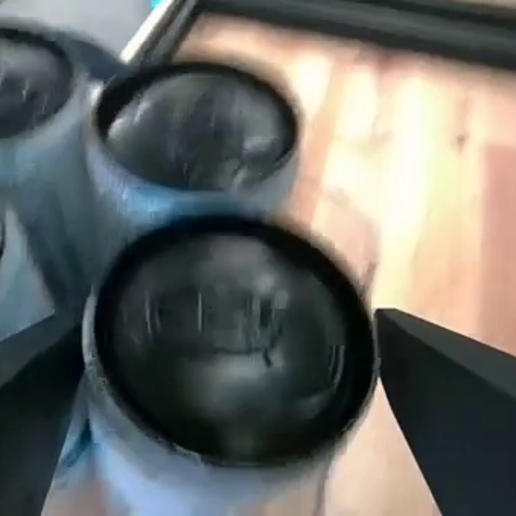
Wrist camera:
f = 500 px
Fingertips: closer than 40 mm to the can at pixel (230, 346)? Yep
